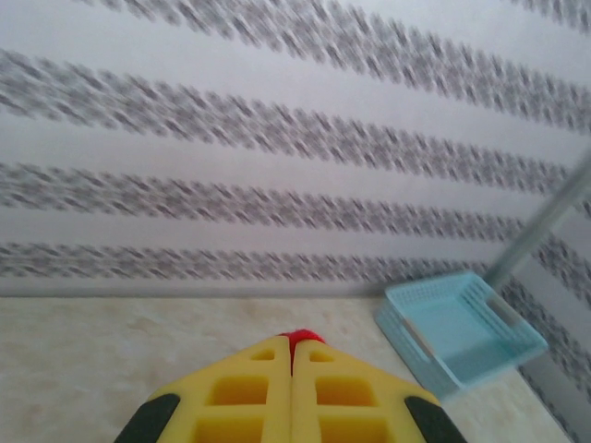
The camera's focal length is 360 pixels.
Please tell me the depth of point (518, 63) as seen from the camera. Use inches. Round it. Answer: 21
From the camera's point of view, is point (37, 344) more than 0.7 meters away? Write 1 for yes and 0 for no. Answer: 0
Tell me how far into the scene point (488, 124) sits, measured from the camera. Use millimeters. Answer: 595
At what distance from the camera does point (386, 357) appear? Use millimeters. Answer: 683
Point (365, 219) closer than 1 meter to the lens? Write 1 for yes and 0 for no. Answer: 1
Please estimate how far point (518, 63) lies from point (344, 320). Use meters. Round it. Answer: 0.53
